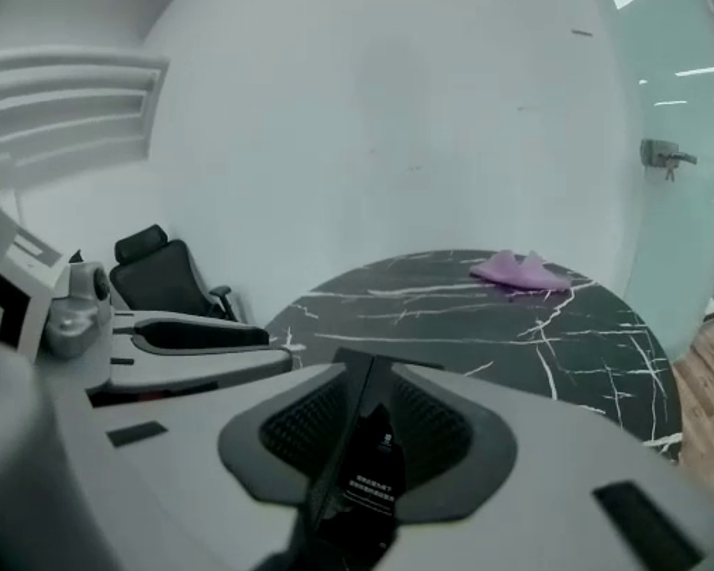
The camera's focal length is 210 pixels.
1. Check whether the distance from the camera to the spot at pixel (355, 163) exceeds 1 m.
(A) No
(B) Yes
A
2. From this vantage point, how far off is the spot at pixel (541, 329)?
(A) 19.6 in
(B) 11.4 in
B
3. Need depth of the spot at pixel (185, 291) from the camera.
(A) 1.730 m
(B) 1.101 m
B
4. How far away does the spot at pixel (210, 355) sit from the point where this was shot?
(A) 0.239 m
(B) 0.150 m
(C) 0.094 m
C
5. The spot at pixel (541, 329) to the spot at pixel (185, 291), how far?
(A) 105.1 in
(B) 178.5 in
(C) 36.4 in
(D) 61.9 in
D
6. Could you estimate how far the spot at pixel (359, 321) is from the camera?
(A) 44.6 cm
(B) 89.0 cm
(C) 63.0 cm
A
